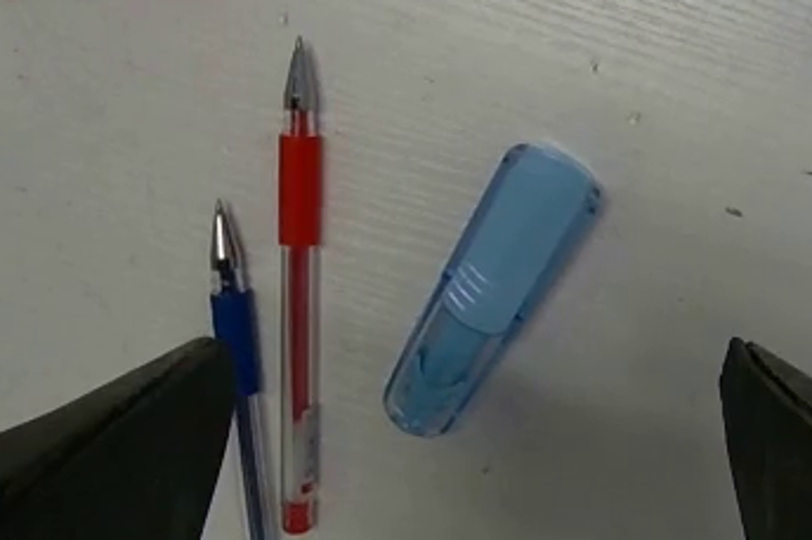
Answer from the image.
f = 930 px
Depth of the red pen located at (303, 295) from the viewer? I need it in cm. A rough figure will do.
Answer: Around 25 centimeters.
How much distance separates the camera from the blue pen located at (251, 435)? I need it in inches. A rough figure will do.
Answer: Around 10 inches.
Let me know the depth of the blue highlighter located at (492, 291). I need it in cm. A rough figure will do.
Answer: Around 24 centimeters.
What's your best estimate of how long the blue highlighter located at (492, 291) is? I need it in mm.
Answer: Around 87 millimeters.
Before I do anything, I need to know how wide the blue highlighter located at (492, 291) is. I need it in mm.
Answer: Around 26 millimeters.
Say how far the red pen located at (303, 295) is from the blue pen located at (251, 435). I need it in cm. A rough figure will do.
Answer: Around 4 centimeters.
